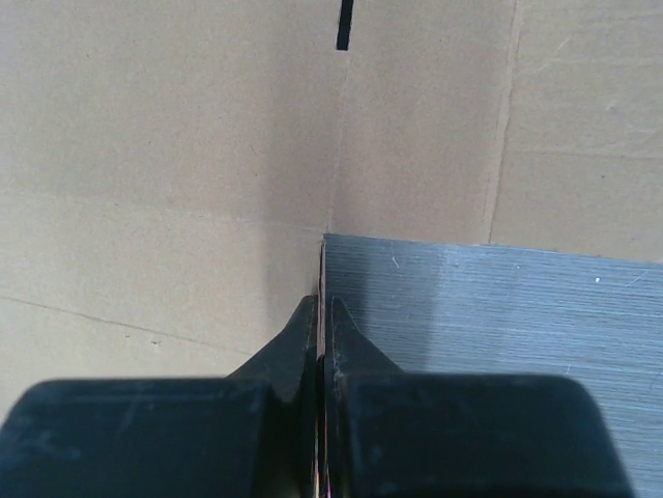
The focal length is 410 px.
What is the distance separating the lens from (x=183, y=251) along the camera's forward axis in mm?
225

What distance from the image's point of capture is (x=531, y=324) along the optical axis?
25.2cm

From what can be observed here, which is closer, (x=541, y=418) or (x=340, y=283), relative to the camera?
(x=541, y=418)

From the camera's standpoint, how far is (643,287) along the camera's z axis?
0.24 m

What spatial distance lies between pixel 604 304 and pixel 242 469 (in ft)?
0.90

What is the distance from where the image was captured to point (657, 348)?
25.3cm

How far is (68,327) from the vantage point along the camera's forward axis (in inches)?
10.27

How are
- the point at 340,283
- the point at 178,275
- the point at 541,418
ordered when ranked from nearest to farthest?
the point at 541,418
the point at 178,275
the point at 340,283

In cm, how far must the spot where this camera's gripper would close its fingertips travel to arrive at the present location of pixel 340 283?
10.2

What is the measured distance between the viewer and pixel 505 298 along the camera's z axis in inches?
9.74

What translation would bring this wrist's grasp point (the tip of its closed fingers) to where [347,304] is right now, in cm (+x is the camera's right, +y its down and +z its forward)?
(1.6, 1.4, 10.5)

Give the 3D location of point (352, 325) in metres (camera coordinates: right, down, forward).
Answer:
(0.007, 0.019, 0.111)

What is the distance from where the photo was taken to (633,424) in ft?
0.90

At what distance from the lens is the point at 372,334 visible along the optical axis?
0.26m

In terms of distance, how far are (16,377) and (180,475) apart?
0.32m

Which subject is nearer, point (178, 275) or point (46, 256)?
point (178, 275)

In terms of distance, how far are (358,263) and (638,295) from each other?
16.9cm

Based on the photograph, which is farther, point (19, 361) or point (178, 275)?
point (19, 361)

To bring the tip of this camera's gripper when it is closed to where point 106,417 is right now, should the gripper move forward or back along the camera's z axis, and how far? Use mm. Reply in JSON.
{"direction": "back", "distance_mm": 117}

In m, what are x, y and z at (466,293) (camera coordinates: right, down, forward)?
(0.086, 0.024, 0.248)

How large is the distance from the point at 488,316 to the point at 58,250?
0.27 m

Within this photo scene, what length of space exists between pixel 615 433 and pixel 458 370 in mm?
121

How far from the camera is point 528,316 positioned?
251mm

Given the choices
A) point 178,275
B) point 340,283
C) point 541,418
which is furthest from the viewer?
point 340,283

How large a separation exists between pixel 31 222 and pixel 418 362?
25.8cm

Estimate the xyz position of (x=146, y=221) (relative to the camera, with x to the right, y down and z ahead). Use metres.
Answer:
(-0.101, -0.018, 0.227)

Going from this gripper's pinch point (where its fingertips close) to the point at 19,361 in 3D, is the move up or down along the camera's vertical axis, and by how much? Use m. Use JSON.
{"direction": "down", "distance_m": 0.055}
